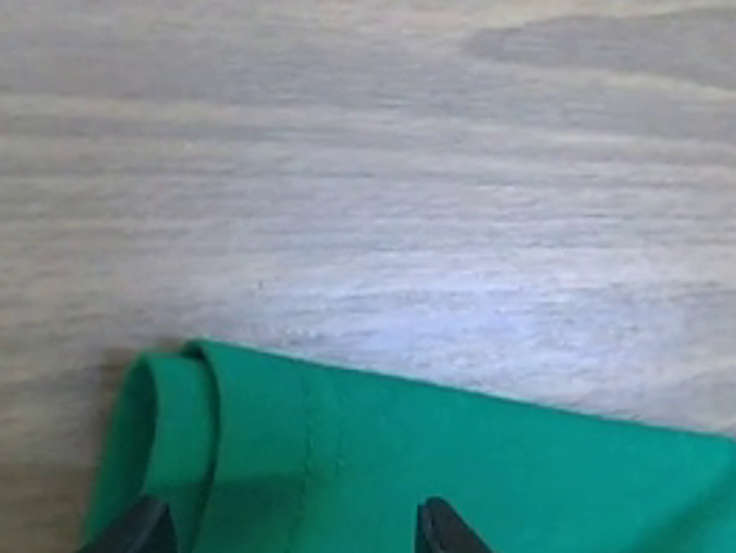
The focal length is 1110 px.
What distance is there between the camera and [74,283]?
16.7 cm

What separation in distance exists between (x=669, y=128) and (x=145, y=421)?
0.360 ft

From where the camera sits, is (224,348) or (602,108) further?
(602,108)

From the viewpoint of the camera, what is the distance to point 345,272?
0.18 metres

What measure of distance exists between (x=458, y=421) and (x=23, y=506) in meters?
0.07

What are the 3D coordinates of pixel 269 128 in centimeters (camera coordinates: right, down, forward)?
(-1.6, -2.3, 17.9)

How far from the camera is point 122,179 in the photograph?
17.0 centimetres

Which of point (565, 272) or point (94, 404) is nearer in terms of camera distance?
point (94, 404)

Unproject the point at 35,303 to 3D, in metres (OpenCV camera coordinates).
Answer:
(-0.050, 0.004, 0.164)

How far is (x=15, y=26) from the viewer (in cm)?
16.5

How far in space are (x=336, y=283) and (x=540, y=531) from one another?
5.5 centimetres

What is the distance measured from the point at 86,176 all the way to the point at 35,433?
4.0 cm

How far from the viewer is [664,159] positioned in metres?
0.21

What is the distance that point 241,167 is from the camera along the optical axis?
17.7 cm

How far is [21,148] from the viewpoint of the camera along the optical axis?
16.4cm

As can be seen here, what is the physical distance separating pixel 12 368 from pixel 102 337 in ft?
0.05

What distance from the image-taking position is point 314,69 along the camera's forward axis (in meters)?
0.18

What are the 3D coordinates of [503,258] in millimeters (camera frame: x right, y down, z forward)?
(23, -3, 194)

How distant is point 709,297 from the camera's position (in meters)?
0.21

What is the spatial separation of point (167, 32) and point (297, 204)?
1.30 inches

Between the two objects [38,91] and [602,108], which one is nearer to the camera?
[38,91]
